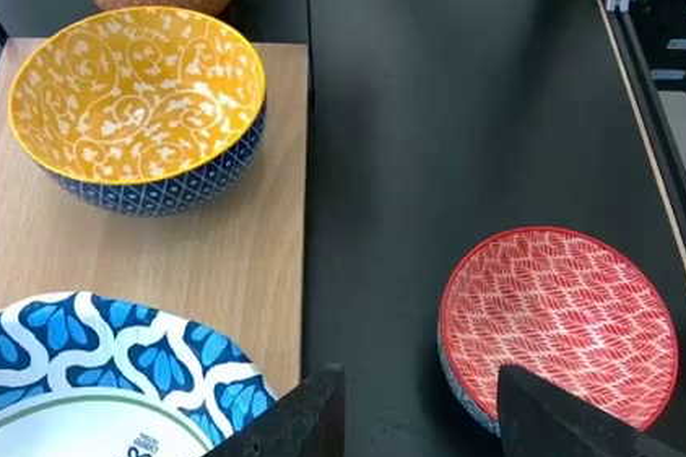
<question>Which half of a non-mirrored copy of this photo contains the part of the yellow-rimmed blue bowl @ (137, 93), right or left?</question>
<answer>Left.</answer>
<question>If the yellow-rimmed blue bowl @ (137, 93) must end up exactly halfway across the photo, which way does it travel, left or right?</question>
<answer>Right.</answer>
